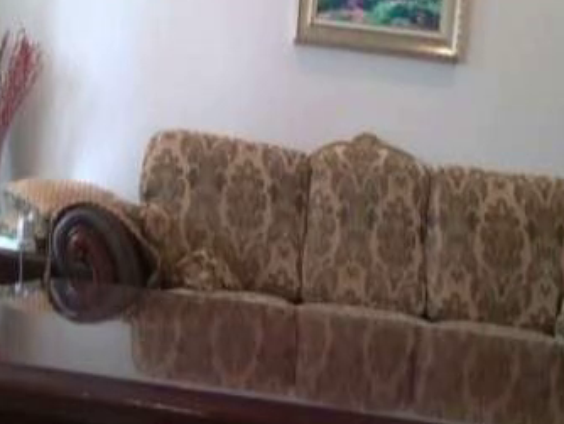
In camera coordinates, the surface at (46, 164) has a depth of 278 cm.
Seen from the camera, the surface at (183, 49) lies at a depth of 279 cm.
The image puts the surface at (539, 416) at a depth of 65 cm.
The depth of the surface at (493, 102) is 273 cm.
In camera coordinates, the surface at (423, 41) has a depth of 275 cm.
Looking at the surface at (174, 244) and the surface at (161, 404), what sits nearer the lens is the surface at (161, 404).
